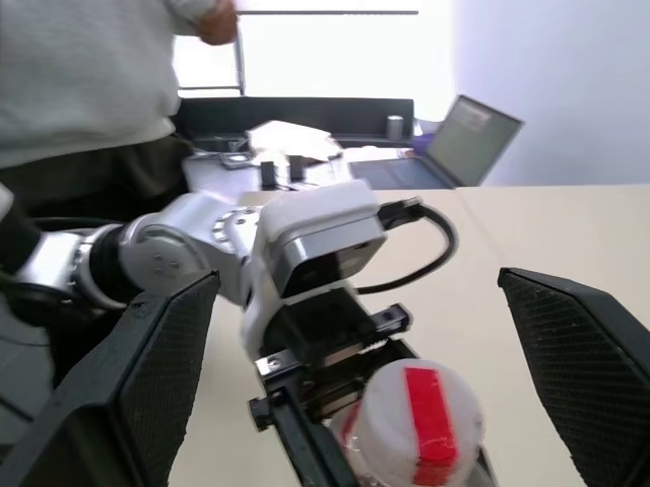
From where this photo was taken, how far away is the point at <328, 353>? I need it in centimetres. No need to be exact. 17 cm
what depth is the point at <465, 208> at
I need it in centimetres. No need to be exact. 68 cm
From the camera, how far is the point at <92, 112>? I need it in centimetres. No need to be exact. 56 cm
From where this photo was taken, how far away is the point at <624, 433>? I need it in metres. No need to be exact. 0.06 m
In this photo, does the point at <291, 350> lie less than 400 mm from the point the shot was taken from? yes
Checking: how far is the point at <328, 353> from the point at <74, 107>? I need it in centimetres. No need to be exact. 55 cm
